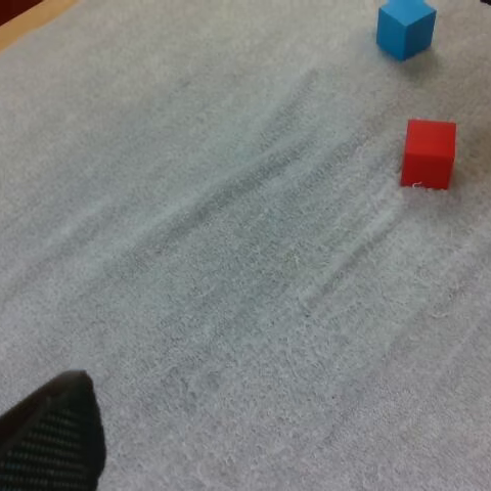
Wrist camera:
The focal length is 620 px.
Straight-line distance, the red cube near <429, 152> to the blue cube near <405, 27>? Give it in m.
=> Somewhere around 0.164 m.
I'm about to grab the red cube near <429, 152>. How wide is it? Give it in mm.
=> Just about 40 mm.
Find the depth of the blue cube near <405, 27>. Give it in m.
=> 0.589 m from the camera.
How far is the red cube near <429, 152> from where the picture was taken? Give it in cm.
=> 49.3 cm.
